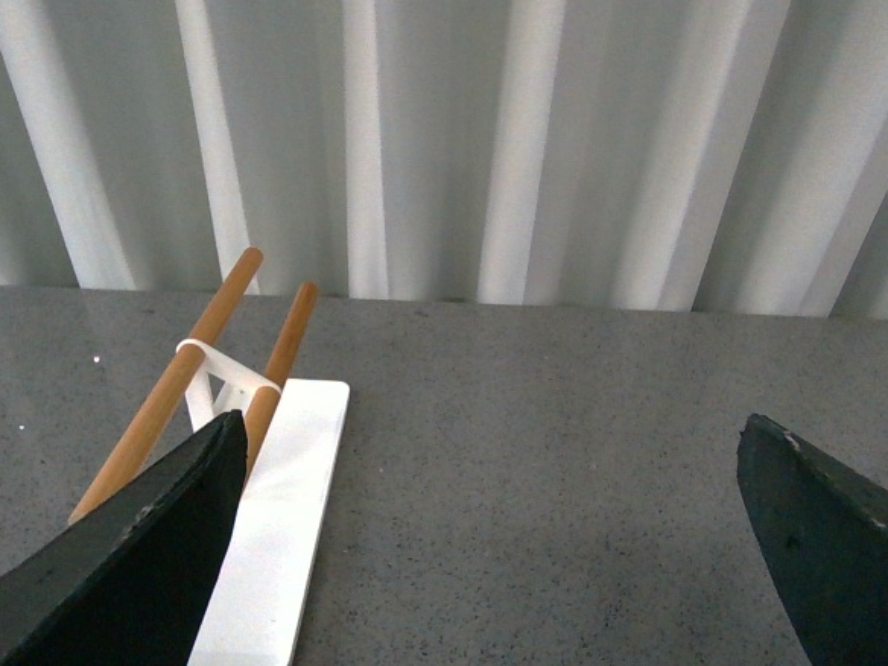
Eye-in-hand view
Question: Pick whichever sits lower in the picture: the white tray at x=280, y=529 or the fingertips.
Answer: The white tray at x=280, y=529.

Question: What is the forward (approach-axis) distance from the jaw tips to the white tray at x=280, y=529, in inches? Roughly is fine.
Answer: 8 in.

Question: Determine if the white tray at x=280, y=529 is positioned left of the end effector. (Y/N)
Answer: Y

